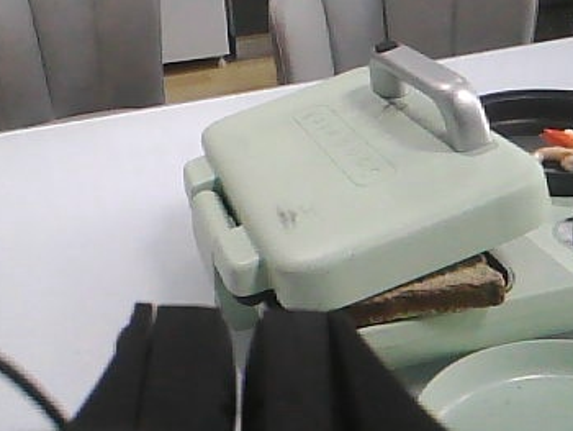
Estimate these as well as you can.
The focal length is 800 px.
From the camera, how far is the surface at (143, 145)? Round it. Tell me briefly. 0.84 metres or so.
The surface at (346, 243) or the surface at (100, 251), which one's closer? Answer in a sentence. The surface at (346, 243) is nearer.
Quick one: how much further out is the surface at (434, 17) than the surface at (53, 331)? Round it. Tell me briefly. Around 0.91 metres, I think.
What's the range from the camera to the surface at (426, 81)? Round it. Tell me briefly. Looks like 0.49 metres.
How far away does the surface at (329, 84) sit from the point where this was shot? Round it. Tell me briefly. Approximately 0.63 metres.
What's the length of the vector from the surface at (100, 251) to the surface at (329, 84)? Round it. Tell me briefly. 0.23 metres
